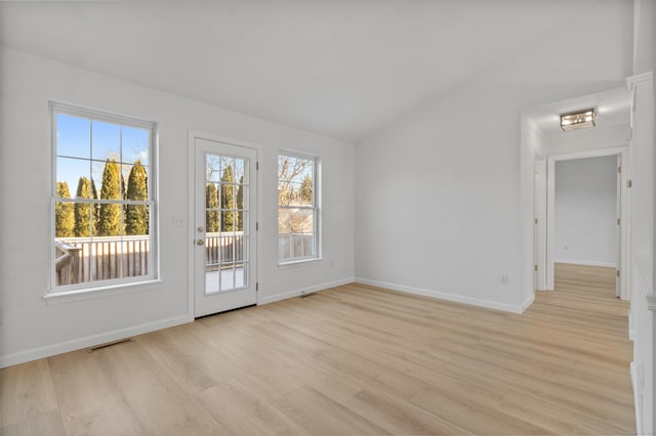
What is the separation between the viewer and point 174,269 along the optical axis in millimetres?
3594

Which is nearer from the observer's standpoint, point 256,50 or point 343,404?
point 343,404

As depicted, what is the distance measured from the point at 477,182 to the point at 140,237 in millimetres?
4328

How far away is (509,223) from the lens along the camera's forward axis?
4.09 meters

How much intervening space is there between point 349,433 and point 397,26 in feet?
12.0

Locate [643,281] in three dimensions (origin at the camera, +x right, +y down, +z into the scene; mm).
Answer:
(1442, 293, 1427)

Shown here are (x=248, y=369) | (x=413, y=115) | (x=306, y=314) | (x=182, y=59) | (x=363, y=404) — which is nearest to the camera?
(x=363, y=404)

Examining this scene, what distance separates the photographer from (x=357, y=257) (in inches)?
234

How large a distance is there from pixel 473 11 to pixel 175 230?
13.1ft

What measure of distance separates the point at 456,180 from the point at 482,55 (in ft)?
5.35

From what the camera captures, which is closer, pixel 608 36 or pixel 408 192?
pixel 608 36

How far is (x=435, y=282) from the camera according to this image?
4801mm

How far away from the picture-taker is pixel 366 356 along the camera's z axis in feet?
9.12

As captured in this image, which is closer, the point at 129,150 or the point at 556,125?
the point at 129,150

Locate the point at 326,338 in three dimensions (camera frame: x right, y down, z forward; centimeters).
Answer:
(-2, 124, 322)

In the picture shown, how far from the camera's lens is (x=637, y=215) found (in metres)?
2.07

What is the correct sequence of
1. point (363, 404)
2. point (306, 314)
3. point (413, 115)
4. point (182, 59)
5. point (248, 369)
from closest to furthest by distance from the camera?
point (363, 404), point (248, 369), point (182, 59), point (306, 314), point (413, 115)

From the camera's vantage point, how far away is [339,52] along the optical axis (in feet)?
11.6

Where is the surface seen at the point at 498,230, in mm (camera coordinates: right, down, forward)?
(2289, 172, 4184)

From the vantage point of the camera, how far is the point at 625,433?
5.88 feet

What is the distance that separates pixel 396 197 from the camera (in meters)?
5.29

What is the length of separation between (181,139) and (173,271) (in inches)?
60.5

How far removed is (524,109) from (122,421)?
198 inches
